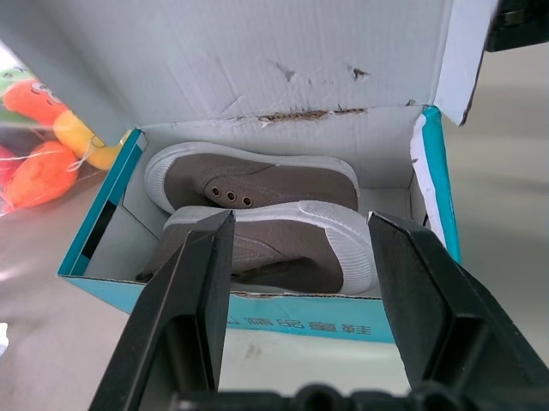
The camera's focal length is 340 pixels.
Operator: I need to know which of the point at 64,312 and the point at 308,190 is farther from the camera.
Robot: the point at 64,312
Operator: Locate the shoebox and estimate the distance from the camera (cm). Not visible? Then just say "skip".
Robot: 258,319, 20.4 cm
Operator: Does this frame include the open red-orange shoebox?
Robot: no
